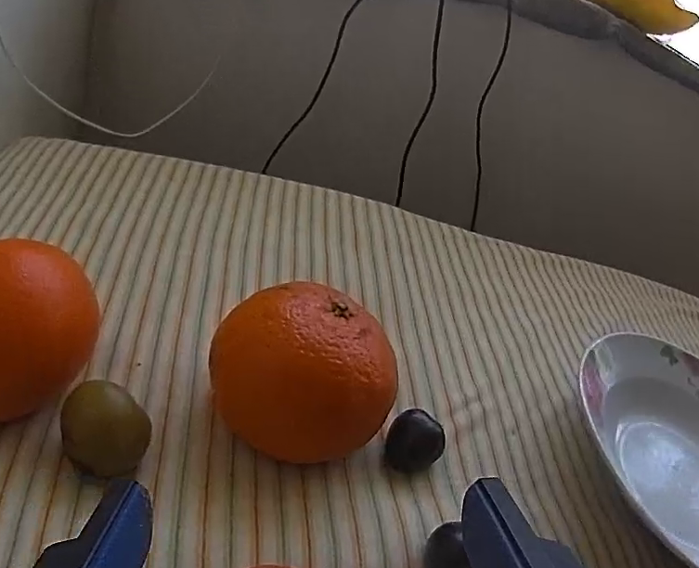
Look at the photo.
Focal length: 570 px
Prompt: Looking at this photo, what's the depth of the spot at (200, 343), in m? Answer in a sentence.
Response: Measured from the camera, the spot at (200, 343) is 0.248 m away.

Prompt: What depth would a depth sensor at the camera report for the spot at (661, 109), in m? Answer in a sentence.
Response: The camera sees the spot at (661, 109) at a depth of 0.525 m.

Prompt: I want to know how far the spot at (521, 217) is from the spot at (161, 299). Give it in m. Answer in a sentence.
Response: The vector from the spot at (521, 217) to the spot at (161, 299) has a length of 0.440 m.

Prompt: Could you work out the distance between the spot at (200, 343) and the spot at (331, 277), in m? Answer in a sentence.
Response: Measured point to point, the spot at (200, 343) and the spot at (331, 277) are 0.095 m apart.

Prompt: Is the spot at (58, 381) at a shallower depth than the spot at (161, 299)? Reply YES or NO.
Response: YES

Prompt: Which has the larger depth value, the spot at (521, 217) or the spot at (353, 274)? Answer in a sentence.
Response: Of the spot at (521, 217) and the spot at (353, 274), the one with the larger depth is the spot at (521, 217).

